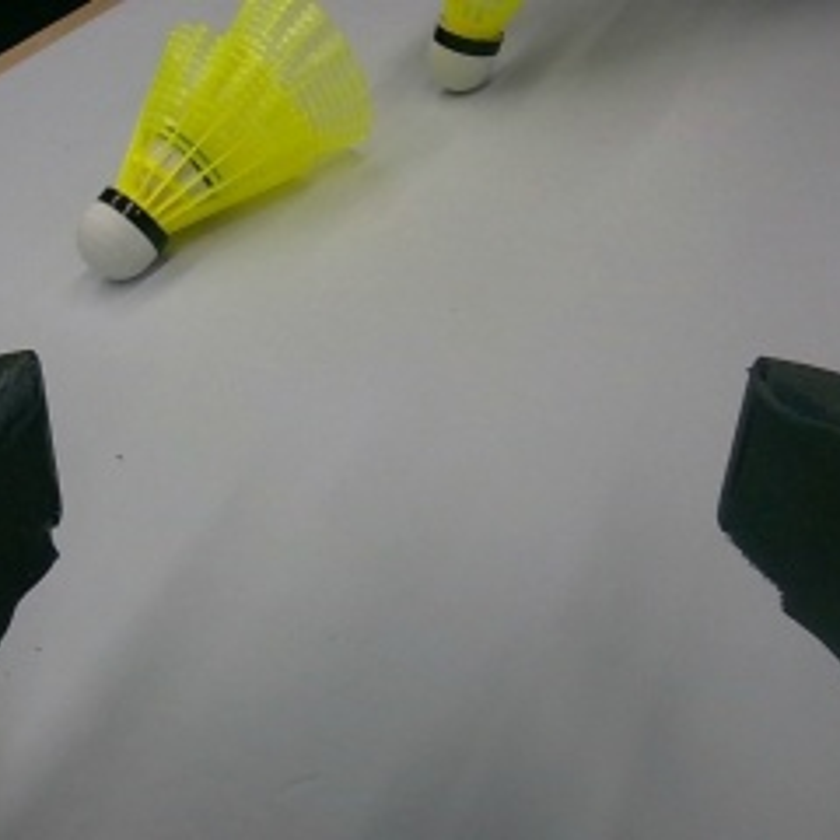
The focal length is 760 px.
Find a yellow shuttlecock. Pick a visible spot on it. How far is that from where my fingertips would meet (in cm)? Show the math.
Where the fingertips would meet: pixel (404, 464), depth ≈ 11.2 cm
Yellow shuttlecock: pixel (257, 110), depth ≈ 24.9 cm
Ahead = object depth - fingertip depth = 24.9 - 11.2 = 13.7 cm
Right of the fingertips ≈ -3.5 cm
Down from the fingertips ≈ -10.8 cm
Distance = √(ahead² + right² + down²) = √(13.7² + (-3.5)² + (-10.8)²) = 17.8 cm
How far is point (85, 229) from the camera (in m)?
0.248
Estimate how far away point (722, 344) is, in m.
0.186
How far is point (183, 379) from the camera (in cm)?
21.7
